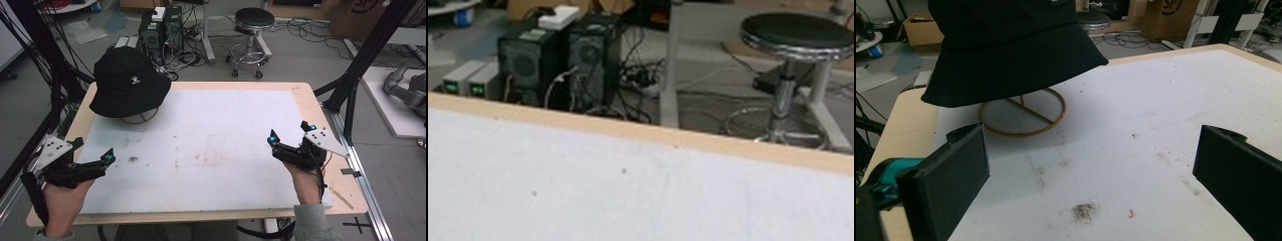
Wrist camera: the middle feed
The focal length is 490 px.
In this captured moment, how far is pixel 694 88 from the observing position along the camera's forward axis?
2224 millimetres

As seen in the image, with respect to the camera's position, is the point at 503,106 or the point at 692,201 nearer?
the point at 692,201

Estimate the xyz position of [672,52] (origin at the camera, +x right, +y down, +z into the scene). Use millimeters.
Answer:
(117, -263, 1925)

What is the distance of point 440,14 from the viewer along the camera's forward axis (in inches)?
116.72

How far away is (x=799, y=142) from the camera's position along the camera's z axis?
1.661 m

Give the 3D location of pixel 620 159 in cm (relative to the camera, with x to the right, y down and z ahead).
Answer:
(-2.1, 3.7, 48.1)

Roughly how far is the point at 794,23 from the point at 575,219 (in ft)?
4.060

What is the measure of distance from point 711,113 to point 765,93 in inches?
13.91

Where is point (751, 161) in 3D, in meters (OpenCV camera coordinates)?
(0.106, 0.040, 0.493)

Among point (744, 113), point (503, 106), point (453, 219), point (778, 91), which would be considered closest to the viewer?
point (453, 219)

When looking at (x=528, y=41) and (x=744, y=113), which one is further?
(x=744, y=113)

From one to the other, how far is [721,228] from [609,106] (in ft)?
5.214

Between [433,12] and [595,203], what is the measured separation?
104.31 inches

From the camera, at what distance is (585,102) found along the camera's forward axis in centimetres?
190.3

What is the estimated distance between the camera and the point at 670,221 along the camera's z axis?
401 millimetres

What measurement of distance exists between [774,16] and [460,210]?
1319 millimetres

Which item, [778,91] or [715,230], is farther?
[778,91]

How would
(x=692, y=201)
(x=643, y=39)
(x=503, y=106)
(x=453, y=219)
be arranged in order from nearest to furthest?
(x=453, y=219) → (x=692, y=201) → (x=503, y=106) → (x=643, y=39)

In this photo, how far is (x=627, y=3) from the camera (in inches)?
114.35

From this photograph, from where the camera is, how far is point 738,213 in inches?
16.49

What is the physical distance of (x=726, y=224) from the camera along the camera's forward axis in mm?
403

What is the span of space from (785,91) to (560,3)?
1472 millimetres

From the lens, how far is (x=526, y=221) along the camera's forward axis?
38.4 centimetres
